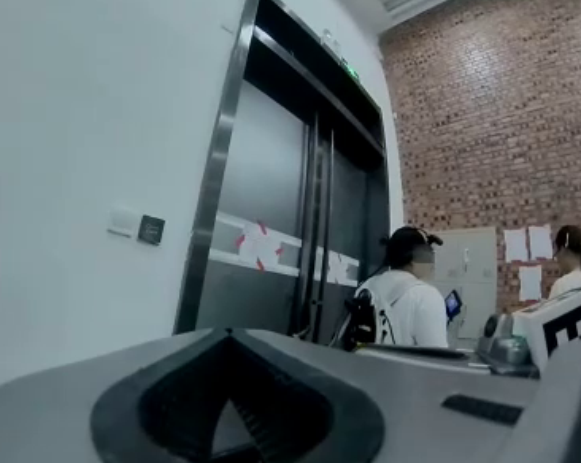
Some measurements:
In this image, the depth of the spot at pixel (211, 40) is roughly 100.8 centimeters.
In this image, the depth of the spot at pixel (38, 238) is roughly 45.1 centimeters.
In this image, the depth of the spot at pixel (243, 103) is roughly 138.8 centimeters.
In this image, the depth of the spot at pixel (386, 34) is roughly 416.5 centimeters.
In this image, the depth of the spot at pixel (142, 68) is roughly 71.9 centimeters.
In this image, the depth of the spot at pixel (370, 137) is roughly 248.7 centimeters.
